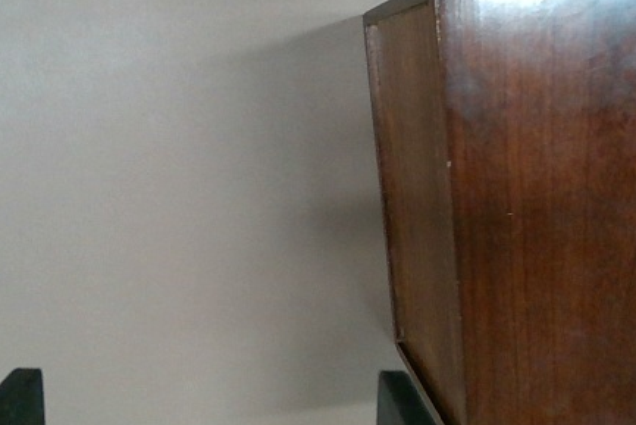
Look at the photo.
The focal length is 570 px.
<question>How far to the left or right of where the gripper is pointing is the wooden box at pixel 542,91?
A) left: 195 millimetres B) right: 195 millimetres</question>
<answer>B)</answer>
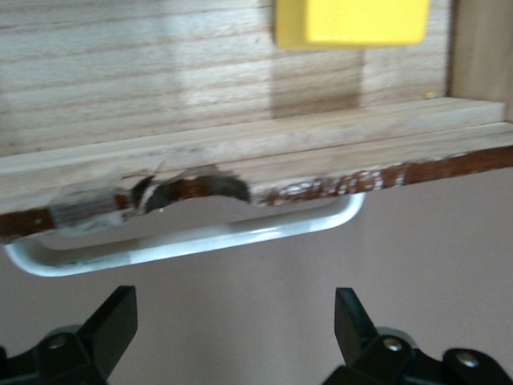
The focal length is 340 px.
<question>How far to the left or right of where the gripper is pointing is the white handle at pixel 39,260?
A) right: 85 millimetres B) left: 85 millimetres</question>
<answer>B)</answer>
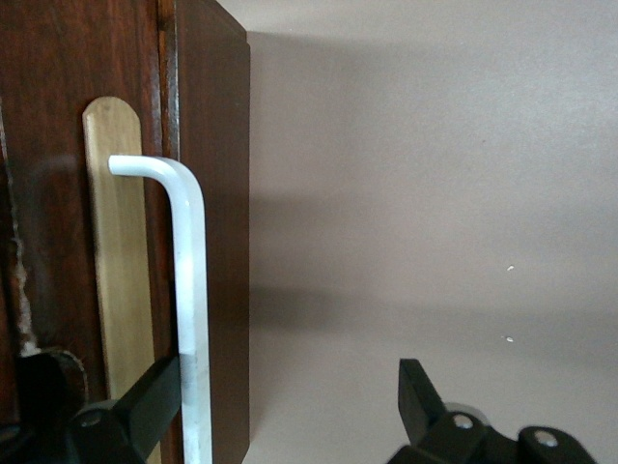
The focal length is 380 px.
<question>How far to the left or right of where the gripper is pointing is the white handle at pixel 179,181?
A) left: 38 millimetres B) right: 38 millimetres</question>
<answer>A)</answer>
